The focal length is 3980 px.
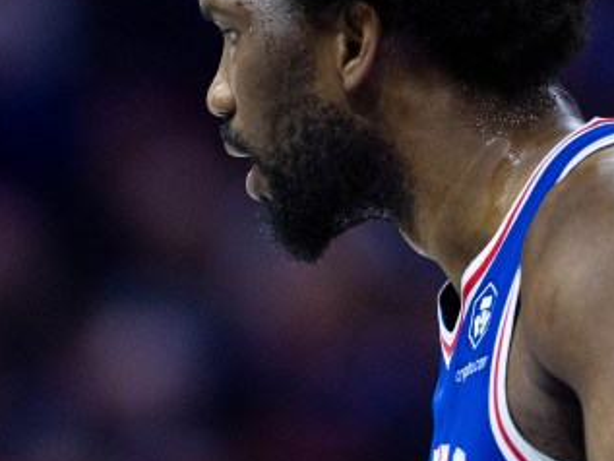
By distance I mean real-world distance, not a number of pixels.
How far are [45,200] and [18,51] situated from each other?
0.91 metres

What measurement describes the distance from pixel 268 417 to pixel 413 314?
77 centimetres

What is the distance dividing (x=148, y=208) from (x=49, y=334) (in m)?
0.98

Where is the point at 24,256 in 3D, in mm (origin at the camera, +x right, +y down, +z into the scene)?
(-1239, 114, 17420)

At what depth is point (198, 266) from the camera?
1743 centimetres

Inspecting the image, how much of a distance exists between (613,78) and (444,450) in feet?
39.9

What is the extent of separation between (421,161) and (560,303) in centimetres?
131

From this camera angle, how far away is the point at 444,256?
6.55 metres

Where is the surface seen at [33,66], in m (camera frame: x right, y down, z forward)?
(-1.27, -0.76, 18.51)

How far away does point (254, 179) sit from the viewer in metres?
6.94

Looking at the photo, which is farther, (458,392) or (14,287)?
(14,287)

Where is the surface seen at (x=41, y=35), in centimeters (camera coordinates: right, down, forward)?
(-124, -91, 1864)

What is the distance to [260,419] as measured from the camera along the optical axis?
1664cm

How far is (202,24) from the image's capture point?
18839 millimetres

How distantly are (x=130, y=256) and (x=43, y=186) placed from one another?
715mm

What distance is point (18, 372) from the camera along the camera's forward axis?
16772 mm

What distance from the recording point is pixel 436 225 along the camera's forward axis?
652cm

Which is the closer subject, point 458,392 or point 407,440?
point 458,392

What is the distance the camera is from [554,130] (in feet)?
20.8

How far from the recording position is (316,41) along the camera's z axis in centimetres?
658
